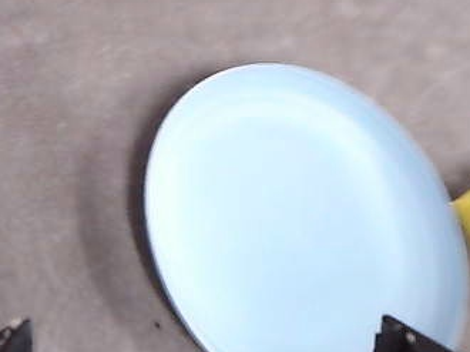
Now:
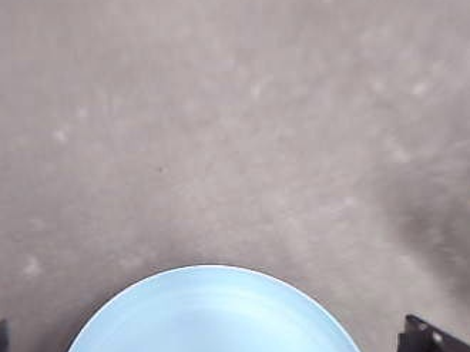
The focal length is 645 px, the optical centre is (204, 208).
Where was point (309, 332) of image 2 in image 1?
[223, 181]
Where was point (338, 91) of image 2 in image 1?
out of view
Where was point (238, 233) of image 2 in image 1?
[153, 42]
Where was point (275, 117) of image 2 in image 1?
out of view
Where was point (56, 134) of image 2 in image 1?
out of view
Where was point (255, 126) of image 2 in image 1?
out of view
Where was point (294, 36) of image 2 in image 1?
out of view
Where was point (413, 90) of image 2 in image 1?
out of view
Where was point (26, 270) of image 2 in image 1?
out of view
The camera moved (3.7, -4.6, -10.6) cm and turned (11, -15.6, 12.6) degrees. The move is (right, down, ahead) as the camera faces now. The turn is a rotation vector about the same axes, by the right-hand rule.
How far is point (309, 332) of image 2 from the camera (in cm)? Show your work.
In image 1: (223, 181)
Lens distortion: small
Corrected for the turn = (223, 181) rotated by (-11, 15.6, -12.6) degrees = (412, 283)
Disparity in x = 412 - 309 = 103 px
Pixels from centre = 412 - 204 = 208 px
Depth = (focal length * move right - pixels from centre * move ahead) / disparity = (645 * 3.7 - 208 * (-10.6)) / 103 = (2386.5 - (-2204.8)) / 103 = 4591.3 / 103 = 44.6 cm
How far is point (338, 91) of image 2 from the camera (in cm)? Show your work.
In image 1: out of view, so can't triangulate
Depth ≈ 60.5 cm
